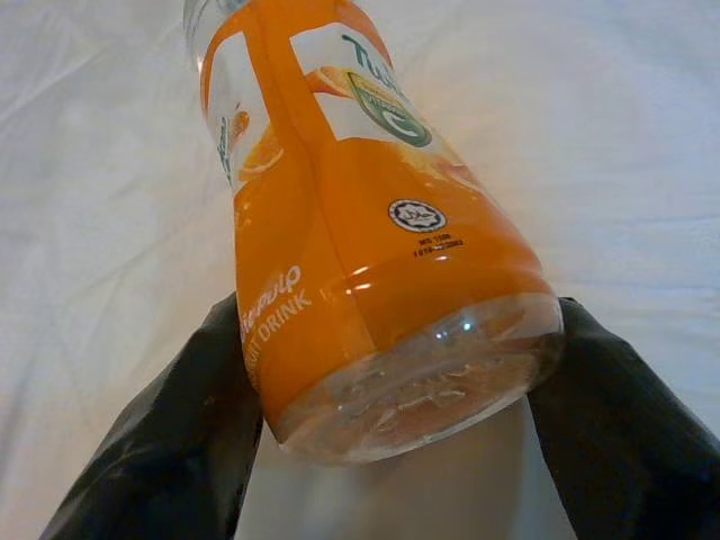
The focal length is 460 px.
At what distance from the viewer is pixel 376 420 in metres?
0.07

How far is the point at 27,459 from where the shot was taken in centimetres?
12.5

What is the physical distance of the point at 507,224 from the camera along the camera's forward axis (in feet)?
0.24

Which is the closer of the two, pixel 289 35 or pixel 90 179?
pixel 289 35

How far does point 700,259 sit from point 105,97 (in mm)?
222

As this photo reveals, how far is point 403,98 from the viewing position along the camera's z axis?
0.10 m

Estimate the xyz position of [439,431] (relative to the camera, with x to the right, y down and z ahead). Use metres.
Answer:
(0.014, 0.031, 0.088)

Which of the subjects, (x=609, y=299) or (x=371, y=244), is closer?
(x=371, y=244)

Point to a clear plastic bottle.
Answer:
(361, 224)

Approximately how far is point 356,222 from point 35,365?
0.426ft

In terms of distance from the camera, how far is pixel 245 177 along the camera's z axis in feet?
0.29

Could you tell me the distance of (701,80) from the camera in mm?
138

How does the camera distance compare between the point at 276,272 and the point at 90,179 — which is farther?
the point at 90,179

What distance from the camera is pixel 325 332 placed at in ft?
0.20

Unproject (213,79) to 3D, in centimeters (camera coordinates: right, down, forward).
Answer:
(-3.6, -4.6, 11.0)

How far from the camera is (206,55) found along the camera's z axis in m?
0.12

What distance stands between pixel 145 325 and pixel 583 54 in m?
0.16

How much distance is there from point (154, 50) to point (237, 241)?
0.560 ft
